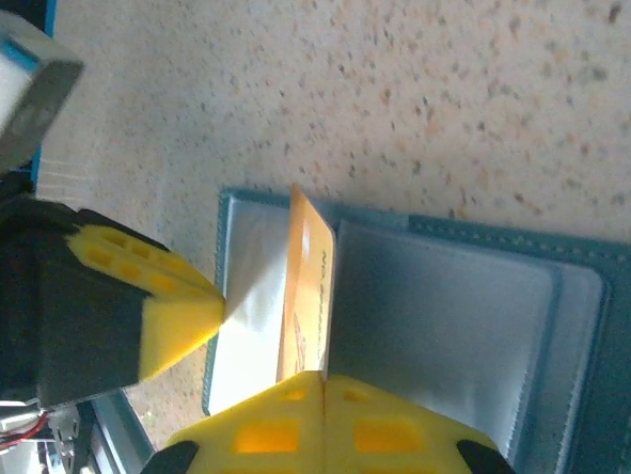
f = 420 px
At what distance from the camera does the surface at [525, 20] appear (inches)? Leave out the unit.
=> 3.8
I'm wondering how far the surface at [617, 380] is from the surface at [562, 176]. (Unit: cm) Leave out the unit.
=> 4.2
